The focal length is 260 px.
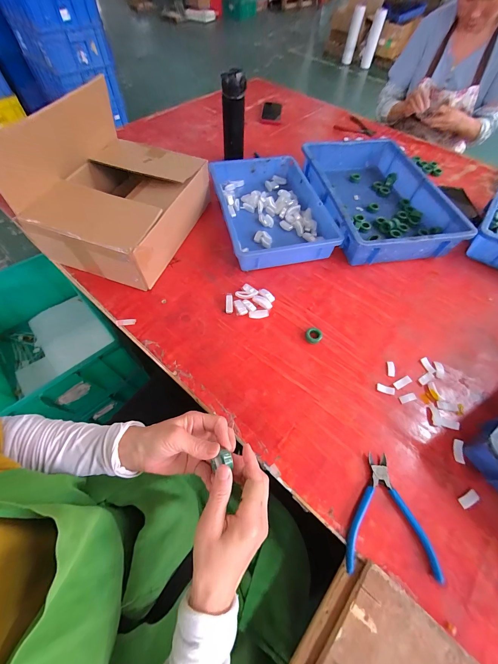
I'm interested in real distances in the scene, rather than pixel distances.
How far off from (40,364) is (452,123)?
176.4cm

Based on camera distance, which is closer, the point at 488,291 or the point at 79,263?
the point at 79,263

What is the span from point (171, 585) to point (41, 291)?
106.8 cm

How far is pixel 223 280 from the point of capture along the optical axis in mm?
568

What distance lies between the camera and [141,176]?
1.884 feet

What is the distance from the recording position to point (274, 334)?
1.649 ft

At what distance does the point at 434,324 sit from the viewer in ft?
1.756

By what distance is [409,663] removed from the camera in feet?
0.929

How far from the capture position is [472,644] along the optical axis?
30.1 centimetres

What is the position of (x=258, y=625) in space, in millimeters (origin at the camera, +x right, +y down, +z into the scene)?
(14, 431, 377)

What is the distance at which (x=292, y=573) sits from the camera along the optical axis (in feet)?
1.357

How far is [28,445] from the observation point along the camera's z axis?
0.333 m

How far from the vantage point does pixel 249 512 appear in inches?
10.51

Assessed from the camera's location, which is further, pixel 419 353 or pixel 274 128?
pixel 274 128

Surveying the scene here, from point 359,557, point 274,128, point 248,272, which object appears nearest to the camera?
point 359,557

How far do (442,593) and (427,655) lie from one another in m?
0.066

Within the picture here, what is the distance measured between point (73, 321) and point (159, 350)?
820mm

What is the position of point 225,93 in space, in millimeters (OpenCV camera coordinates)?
(-61, -618, 663)

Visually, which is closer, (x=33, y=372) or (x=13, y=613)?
(x=13, y=613)

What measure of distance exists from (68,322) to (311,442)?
1088mm

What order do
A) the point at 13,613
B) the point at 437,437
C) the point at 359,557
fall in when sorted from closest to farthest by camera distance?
the point at 13,613, the point at 359,557, the point at 437,437

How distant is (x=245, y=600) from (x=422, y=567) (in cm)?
25.4

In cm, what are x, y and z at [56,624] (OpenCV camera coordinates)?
(-16.3, 24.7, 21.7)
